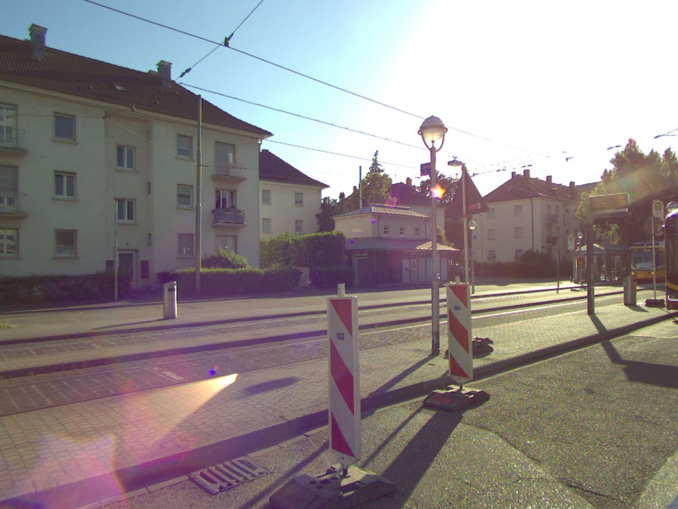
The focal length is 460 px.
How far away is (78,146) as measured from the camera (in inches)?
933

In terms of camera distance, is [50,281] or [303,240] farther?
[303,240]

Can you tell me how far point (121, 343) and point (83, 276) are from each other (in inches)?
487

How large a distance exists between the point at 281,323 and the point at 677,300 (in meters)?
11.0

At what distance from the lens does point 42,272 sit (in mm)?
22476

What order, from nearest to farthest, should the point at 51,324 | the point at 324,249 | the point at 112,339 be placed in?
the point at 112,339 < the point at 51,324 < the point at 324,249

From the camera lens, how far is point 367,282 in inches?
1376

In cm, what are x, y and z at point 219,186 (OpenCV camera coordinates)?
(-763, -417, 2919)

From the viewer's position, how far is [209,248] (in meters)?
28.7

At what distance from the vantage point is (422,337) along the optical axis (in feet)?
32.1

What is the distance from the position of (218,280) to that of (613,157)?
4896 cm

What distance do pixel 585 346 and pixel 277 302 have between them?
42.5 ft

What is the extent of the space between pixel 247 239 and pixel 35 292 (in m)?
12.5

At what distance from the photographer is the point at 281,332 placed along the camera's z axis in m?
9.89

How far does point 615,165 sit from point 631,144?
2.97 m

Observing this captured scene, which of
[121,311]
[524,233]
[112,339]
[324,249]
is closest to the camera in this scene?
[112,339]

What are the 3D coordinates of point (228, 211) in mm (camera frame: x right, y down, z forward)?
(-6908, -2545, 28594)

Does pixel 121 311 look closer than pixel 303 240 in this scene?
Yes

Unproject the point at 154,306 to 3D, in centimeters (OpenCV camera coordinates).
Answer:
(-754, 203, 1863)

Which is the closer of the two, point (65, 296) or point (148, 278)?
point (65, 296)

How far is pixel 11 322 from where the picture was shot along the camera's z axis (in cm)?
1337

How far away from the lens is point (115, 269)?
20.8 meters

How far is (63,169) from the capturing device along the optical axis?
914 inches
